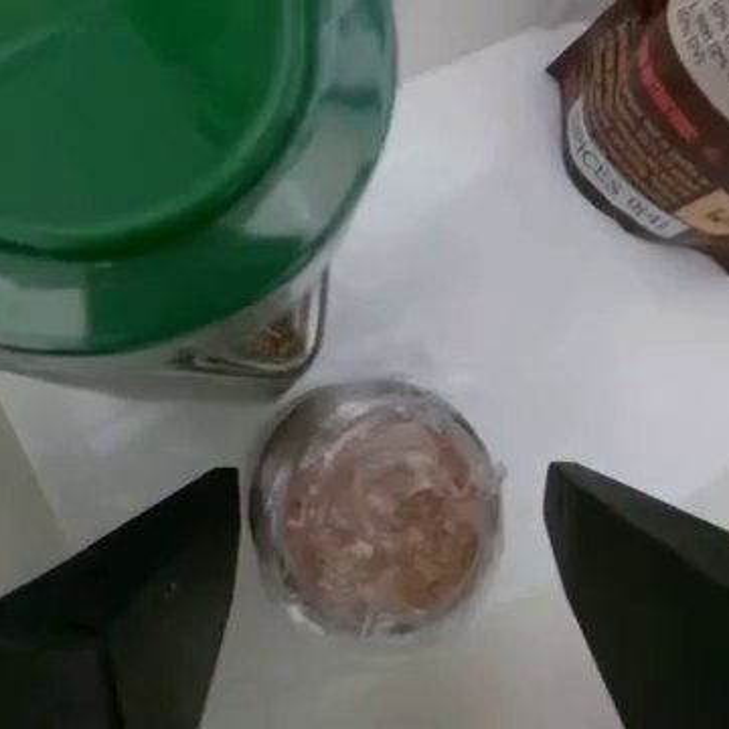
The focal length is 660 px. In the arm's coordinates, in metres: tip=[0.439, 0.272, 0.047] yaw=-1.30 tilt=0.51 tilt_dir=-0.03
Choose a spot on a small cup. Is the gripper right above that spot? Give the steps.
Small cup: at (379, 505)
Going straight down, the gripper lands at: (387, 486)
Gap right in the image: about -0.006 m
Gap up in the image: about -0.002 m
Image right, in the arm's axes = (cos(yaw), sin(yaw)) = (cos(-1.30), sin(-1.30)) = (0.267, -0.964)
Image up, in the arm's axes = (-sin(yaw), cos(yaw)) = (0.964, 0.267)
Move = gap right * image right + gap up * image up = -0.006 * (0.267, -0.964) + (-0.002) * (0.964, 0.267) = (-0.004, 0.005) m
Goal = tip + move = (0.439, 0.272) + (-0.004, 0.005) = (0.435, 0.277) m
Distance to move = sqrt((-0.004)^2 + 0.005^2) = 0.006 m
Lined up (within 0.02 m)? 0.006 < 0.02, so yes
